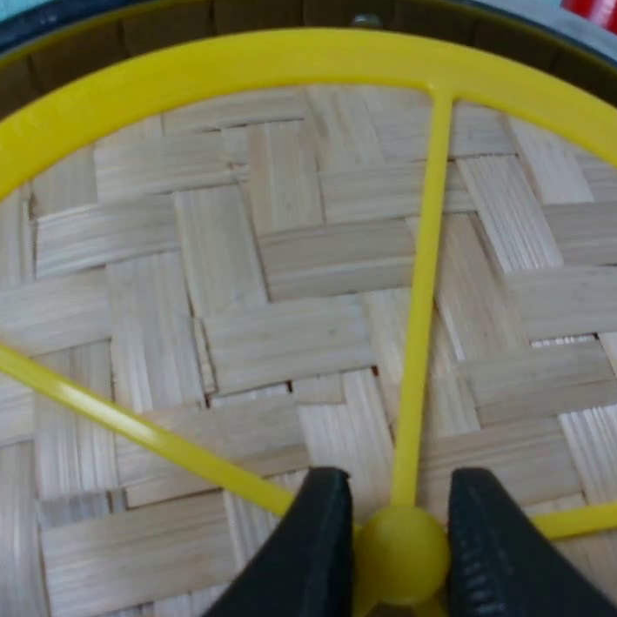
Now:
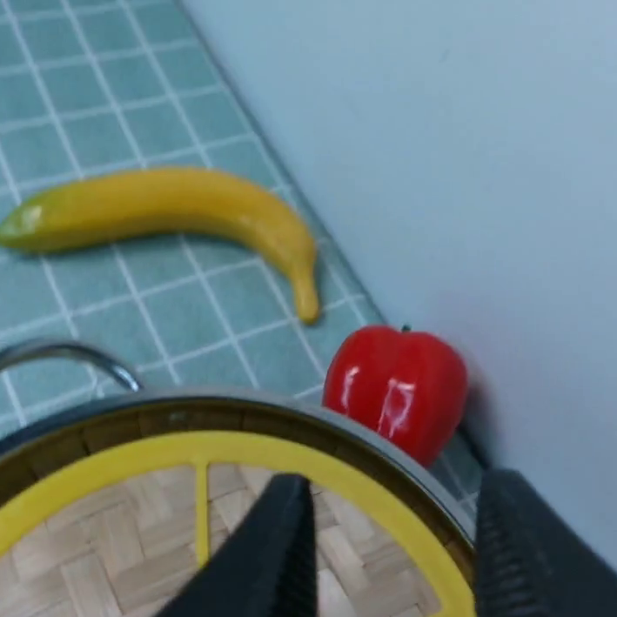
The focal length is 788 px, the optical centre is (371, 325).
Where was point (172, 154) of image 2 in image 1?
out of view
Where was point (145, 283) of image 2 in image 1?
out of view
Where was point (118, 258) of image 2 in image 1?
out of view
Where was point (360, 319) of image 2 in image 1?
out of view
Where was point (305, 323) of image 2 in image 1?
out of view
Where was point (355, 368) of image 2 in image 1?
out of view
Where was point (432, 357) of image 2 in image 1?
out of view
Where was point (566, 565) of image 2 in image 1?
on the gripper
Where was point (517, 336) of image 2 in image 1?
out of view
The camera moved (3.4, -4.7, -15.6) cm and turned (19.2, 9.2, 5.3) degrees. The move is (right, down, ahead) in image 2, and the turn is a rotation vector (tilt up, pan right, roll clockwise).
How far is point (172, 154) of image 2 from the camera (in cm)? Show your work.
Match in image 1: out of view, so can't triangulate
Estimated depth ~ 55.7 cm
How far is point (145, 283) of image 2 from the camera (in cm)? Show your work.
Match in image 1: out of view, so can't triangulate
Estimated depth ~ 49.1 cm
